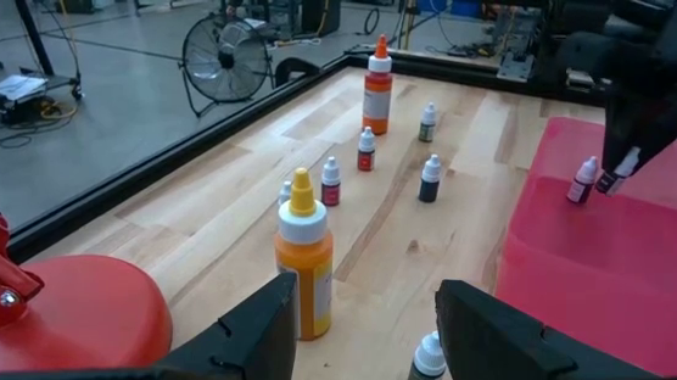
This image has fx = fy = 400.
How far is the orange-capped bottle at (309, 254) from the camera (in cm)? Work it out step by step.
Actual size ~ 3.4 cm
Edge pixels: (275, 254), (333, 254)
Size in pixels = 333 - 275 = 58 px
Depth = focal length * actual size / size in pixels = 400 * 3.4 / 58 = 23.4 cm
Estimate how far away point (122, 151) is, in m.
1.715
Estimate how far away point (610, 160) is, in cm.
35.7
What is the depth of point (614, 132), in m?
0.345
